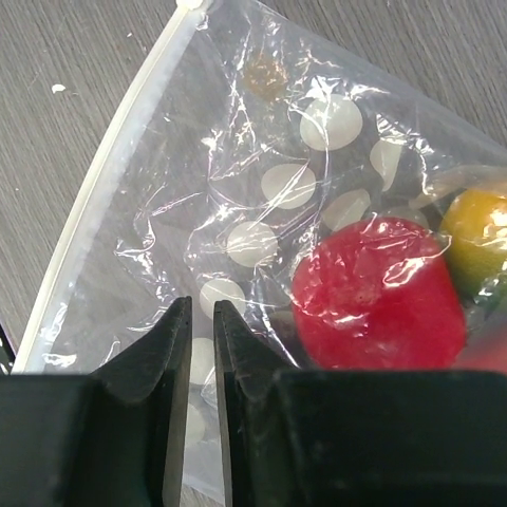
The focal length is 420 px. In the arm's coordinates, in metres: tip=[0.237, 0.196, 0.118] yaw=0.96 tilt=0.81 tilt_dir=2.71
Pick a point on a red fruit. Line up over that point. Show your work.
Red fruit: pixel (376, 305)
Going straight down, the gripper lands at: (236, 272)
Gap right in the image ≈ 0.069 m
Gap up in the image ≈ -0.006 m
Image right, in the arm's axes = (cos(yaw), sin(yaw)) = (cos(0.96), sin(0.96)) = (0.574, 0.819)
Image up, in the arm's axes = (-sin(yaw), cos(yaw)) = (-0.819, 0.574)
Move = gap right * image right + gap up * image up = 0.069 * (0.574, 0.819) + (-0.006) * (-0.819, 0.574) = (0.045, 0.053) m
New position = tip + move = (0.237, 0.196) + (0.045, 0.053) = (0.282, 0.249) m
Length of the move = sqrt(0.045^2 + 0.053^2) = 0.070 m
Lined up already (within 0.02 m)? 0.070 >= 0.02, so no
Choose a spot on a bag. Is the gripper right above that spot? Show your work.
Bag: pixel (270, 176)
Going straight down, the gripper lands at: (236, 272)
Gap right in the image ≈ 0.020 m
Gap up in the image ≈ 0.057 m
Image right, in the arm's axes = (cos(yaw), sin(yaw)) = (cos(0.96), sin(0.96)) = (0.574, 0.819)
Image up, in the arm's axes = (-sin(yaw), cos(yaw)) = (-0.819, 0.574)
Move = gap right * image right + gap up * image up = 0.020 * (0.574, 0.819) + 0.057 * (-0.819, 0.574) = (-0.035, 0.049) m
New position = tip + move = (0.237, 0.196) + (-0.035, 0.049) = (0.202, 0.245) m
Length of the move = sqrt((-0.035)^2 + 0.049^2) = 0.060 m
Lined up (within 0.02 m)? 0.060 >= 0.02, so no
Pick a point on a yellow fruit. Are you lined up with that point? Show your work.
Yellow fruit: pixel (499, 256)
Going straight down, the gripper lands at: (236, 272)
Gap right in the image ≈ 0.114 m
Gap up in the image ≈ 0.017 m
Image right, in the arm's axes = (cos(yaw), sin(yaw)) = (cos(0.96), sin(0.96)) = (0.574, 0.819)
Image up, in the arm's axes = (-sin(yaw), cos(yaw)) = (-0.819, 0.574)
Move = gap right * image right + gap up * image up = 0.114 * (0.574, 0.819) + 0.017 * (-0.819, 0.574) = (0.052, 0.103) m
New position = tip + move = (0.237, 0.196) + (0.052, 0.103) = (0.289, 0.299) m
Length of the move = sqrt(0.052^2 + 0.103^2) = 0.115 m
Lined up (within 0.02 m)? 0.115 >= 0.02, so no
